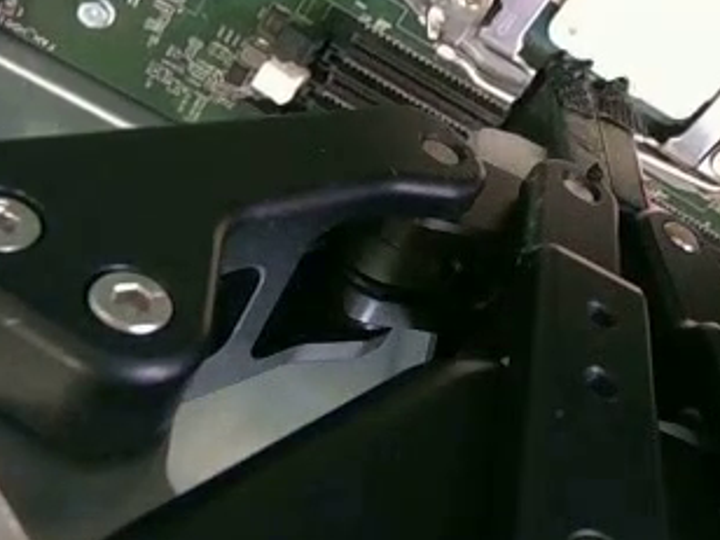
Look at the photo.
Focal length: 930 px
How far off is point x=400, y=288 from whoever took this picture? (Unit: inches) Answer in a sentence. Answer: The z-distance from the camera to point x=400, y=288 is 4.3 inches.
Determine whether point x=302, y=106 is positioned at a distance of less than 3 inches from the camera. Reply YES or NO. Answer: NO
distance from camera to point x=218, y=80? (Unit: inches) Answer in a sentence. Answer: The camera is separated from point x=218, y=80 by 8.4 inches.
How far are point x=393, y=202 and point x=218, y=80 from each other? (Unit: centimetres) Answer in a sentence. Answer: From point x=393, y=202 to point x=218, y=80 it is 12.1 centimetres.
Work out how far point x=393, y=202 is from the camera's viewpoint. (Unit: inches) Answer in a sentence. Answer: From the viewpoint of this photo, point x=393, y=202 is 4.0 inches away.
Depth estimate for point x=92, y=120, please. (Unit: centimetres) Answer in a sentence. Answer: The distance from the camera to point x=92, y=120 is 21.4 centimetres.
